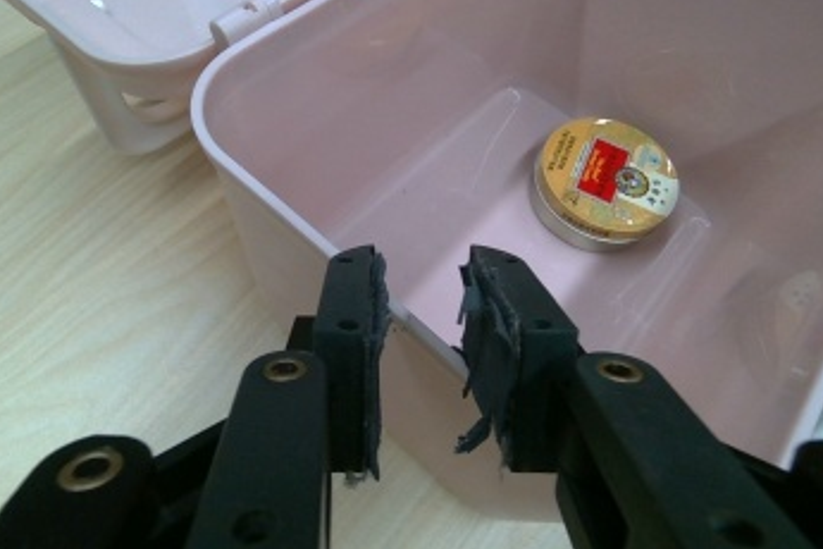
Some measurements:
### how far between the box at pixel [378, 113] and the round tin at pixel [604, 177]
120 mm.

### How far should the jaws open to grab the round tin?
65 mm.

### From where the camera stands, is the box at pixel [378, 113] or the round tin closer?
The box.

